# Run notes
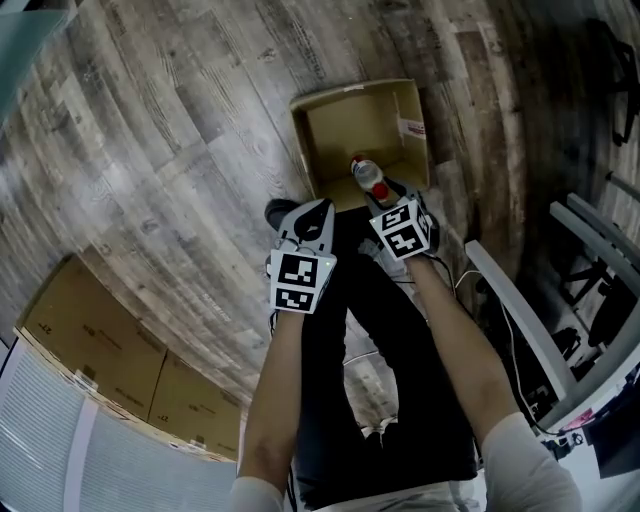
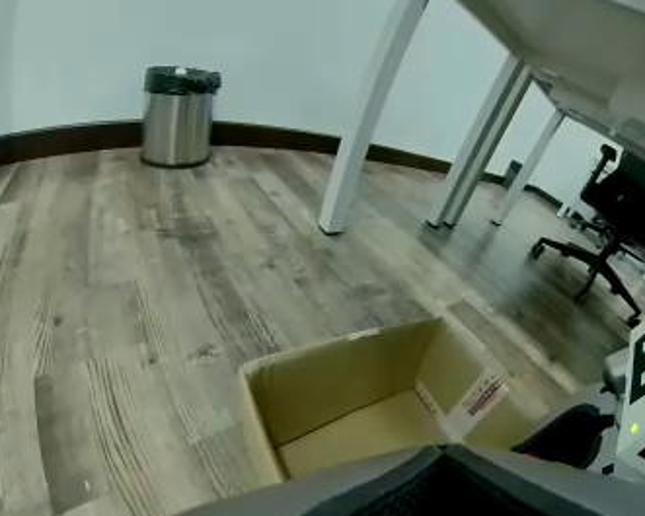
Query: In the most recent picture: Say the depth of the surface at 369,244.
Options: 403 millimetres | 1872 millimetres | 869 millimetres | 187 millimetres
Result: 869 millimetres
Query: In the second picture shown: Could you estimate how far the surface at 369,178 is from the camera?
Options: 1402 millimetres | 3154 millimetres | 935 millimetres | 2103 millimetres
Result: 1402 millimetres
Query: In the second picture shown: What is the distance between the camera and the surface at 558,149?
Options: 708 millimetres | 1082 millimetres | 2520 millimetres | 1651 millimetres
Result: 2520 millimetres
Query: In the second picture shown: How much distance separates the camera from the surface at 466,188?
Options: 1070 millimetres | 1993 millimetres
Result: 1070 millimetres
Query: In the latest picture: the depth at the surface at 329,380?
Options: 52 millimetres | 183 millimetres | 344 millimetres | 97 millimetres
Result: 344 millimetres
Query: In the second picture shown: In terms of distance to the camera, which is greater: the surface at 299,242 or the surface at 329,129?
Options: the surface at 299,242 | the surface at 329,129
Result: the surface at 329,129
